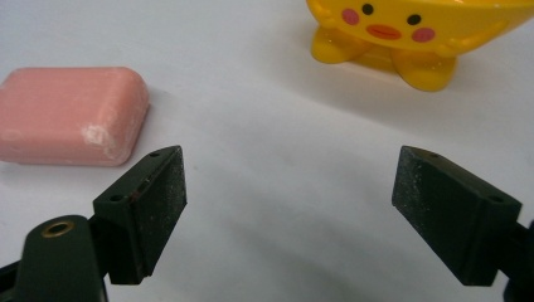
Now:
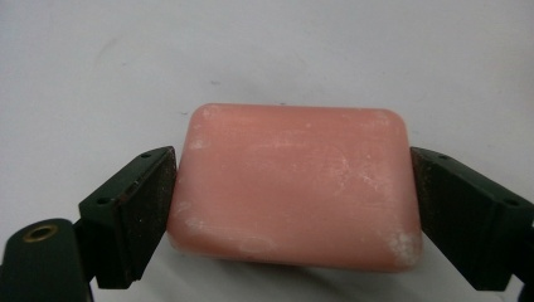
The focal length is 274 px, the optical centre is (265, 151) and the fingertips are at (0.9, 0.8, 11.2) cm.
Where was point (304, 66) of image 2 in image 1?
[120, 53]
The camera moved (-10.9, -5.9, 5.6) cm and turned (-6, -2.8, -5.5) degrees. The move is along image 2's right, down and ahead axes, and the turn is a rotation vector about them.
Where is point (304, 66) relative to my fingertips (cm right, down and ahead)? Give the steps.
Same point in image 1: (120, 53)
Lens distortion: small
With the camera's turn undone = (120, 53) rotated by (6, 2.8, 5.5) degrees = (142, 9)
Parallax in x = 142 - 304 = -162 px
Pixels from centre = 142 - 265 = -123 px
Depth = (focal length * move right - pixels from centre * move ahead) / parallax = (274 * (-10.9) - (-123) * 5.6) / (-162) = (-2986.6 - (-688.8)) / (-162) = -2297.8 / (-162) = 14.2 cm
Right of the camera = (x - centre x) * depth / focal length = (304 - 265) * 14.2 / 274 = 2.0 cm
Down from the camera = (y - centre y) * depth / focal length = (66 - 151) * 14.2 / 274 = -4.4 cm
From the fingertips = (right, down, depth) - fingertips = (2.0, -4.4, 14.2) - (0.9, 0.8, 11.2) = (1.1, -5.2, 3.0) cm
Between the fingers? no
